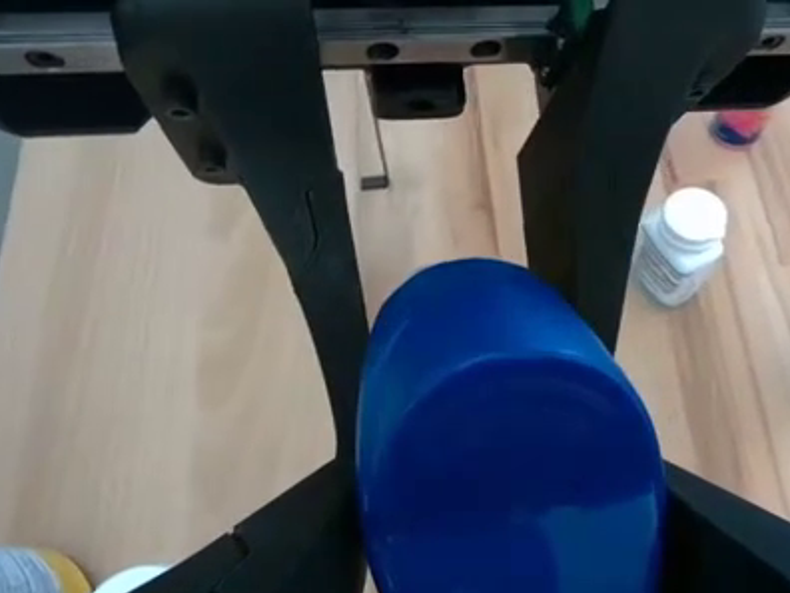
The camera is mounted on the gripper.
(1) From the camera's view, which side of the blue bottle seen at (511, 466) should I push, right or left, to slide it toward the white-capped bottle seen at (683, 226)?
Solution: left
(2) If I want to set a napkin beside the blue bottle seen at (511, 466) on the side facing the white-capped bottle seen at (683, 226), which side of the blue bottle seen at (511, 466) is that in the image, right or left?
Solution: right
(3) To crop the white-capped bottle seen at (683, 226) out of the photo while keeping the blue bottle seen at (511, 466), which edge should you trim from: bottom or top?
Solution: top
